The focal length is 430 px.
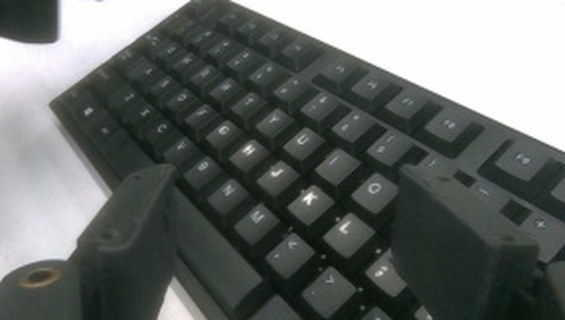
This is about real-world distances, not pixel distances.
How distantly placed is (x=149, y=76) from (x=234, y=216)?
0.11m

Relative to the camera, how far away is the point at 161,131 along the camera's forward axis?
0.21 m

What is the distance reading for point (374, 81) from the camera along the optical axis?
0.19 meters

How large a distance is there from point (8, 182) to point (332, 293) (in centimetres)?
20.2

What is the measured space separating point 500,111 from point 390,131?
0.06 metres

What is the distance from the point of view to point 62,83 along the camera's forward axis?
0.946ft

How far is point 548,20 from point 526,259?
0.21 m

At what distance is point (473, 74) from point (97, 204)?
0.645ft

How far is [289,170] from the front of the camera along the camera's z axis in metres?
0.17

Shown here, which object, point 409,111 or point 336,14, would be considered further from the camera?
point 336,14

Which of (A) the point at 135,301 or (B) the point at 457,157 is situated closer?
(A) the point at 135,301

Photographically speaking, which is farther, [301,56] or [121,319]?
[301,56]

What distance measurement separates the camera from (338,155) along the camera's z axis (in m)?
0.17

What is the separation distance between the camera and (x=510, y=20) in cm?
23.4

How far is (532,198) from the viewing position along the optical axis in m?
0.15

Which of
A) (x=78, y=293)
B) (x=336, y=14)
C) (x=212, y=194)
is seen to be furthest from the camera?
(x=336, y=14)

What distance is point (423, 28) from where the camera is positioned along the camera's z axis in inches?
9.64

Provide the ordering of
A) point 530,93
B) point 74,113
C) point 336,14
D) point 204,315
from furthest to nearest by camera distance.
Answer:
point 336,14 > point 74,113 > point 530,93 > point 204,315

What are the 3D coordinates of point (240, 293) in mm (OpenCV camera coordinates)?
(-15, 46, 146)

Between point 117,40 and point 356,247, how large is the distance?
250 millimetres

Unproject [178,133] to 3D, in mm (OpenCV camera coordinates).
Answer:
(-50, -13, 202)

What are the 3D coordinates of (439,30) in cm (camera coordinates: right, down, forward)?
(8.4, -7.0, 24.1)

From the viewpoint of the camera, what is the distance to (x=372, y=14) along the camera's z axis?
0.26 m
